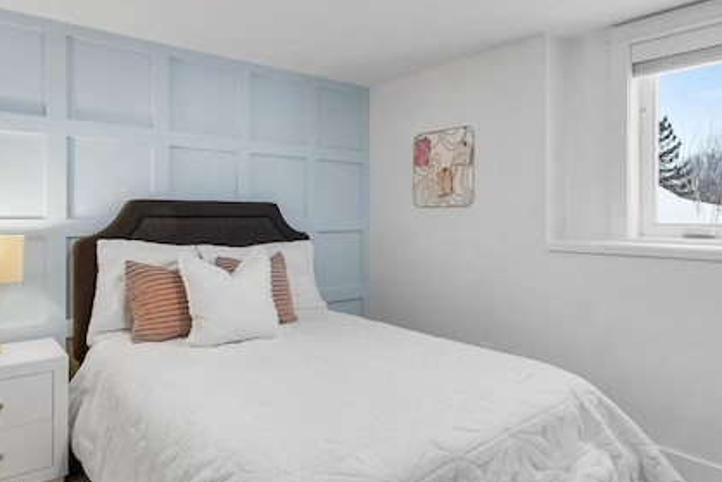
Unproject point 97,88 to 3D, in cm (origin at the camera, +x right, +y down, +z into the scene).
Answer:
(-149, -86, 273)

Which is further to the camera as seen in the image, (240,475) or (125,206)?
(125,206)

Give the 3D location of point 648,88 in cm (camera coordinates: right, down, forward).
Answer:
(156, -84, 283)

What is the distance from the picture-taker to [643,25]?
2.70 metres

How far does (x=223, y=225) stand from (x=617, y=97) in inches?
94.2

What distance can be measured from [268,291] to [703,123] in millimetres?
2380

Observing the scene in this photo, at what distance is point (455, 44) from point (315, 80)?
1.12 metres

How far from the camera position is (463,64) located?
3.33 metres

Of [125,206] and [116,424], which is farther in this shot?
[125,206]

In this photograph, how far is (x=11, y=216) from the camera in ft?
8.03

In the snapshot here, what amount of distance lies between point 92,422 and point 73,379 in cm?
41

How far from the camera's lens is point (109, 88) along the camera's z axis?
9.08 ft

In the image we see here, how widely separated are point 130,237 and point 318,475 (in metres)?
2.00

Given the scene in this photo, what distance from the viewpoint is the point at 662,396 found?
2.58m

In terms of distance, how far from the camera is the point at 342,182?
3.94 meters

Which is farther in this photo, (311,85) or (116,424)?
(311,85)

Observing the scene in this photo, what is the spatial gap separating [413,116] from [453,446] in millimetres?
2682

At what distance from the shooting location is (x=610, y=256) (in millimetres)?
2714

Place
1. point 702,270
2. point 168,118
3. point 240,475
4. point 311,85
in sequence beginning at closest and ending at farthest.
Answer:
1. point 240,475
2. point 702,270
3. point 168,118
4. point 311,85

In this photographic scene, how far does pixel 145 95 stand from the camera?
2.91 meters

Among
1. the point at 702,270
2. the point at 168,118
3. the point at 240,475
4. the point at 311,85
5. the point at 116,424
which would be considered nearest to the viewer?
the point at 240,475

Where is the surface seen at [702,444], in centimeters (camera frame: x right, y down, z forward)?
(152, 90, 248)

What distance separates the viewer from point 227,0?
7.69 ft
